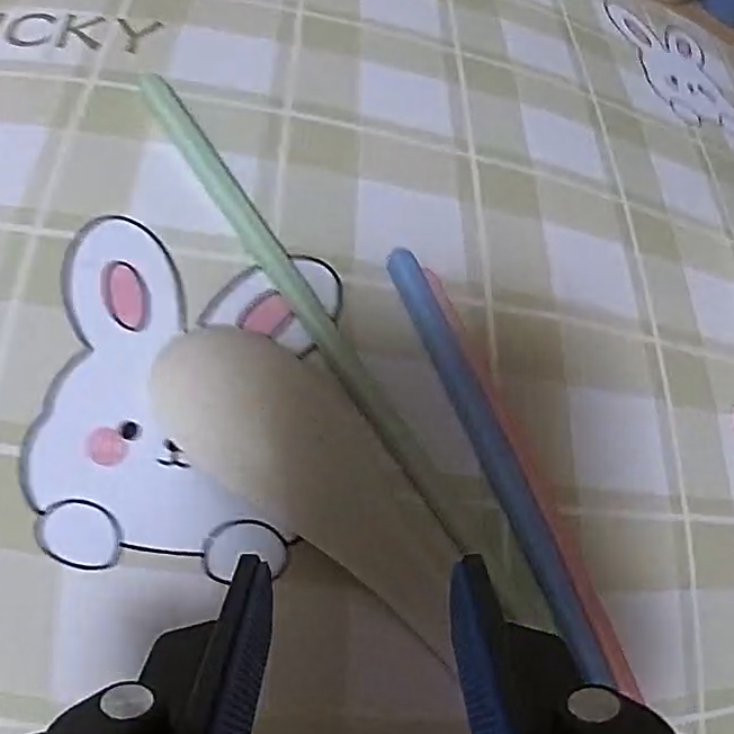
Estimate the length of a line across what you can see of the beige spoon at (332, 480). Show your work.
True size ≈ 3.1 cm
Opposite edges: (293, 529), (372, 431)
Size in pixels = √((372 − 293)² + (529 − 431)²) = 126 px
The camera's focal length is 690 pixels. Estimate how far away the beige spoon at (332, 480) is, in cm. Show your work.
Distance = focal length × true size / size in pixels = 690 × 3.1 / 126 = 17.0 cm
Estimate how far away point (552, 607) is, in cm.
16.7
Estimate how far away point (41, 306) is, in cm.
16.1
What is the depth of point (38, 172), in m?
0.18
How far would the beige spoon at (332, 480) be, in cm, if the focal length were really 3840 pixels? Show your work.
Distance = focal length × true size / size in pixels = 3840 × 3.1 / 126 = 94.5 cm
